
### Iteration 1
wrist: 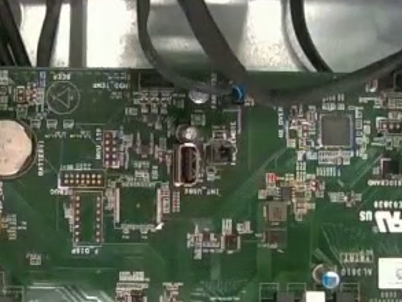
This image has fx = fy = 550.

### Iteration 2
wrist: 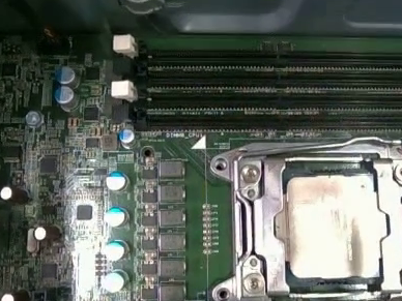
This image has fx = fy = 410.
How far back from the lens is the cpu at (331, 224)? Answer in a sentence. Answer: The cpu at (331, 224) is at a depth of 17.3 cm.
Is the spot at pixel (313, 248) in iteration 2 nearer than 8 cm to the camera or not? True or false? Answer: false
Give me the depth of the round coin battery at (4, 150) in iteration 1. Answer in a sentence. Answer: The depth of the round coin battery at (4, 150) in iteration 1 is 18.8 cm.
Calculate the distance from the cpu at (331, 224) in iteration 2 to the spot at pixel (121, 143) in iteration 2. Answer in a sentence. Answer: Going straight from the cpu at (331, 224) in iteration 2 to the spot at pixel (121, 143) in iteration 2 covers 9.9 cm.
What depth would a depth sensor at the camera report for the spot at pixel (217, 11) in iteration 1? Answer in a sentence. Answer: The z-distance from the camera to the spot at pixel (217, 11) in iteration 1 is 22.3 cm.
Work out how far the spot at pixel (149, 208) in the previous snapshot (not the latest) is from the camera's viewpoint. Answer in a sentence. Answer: The spot at pixel (149, 208) in the previous snapshot (not the latest) lies at roughly 20.3 cm from the camera.
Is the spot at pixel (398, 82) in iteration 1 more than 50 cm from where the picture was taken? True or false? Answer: false
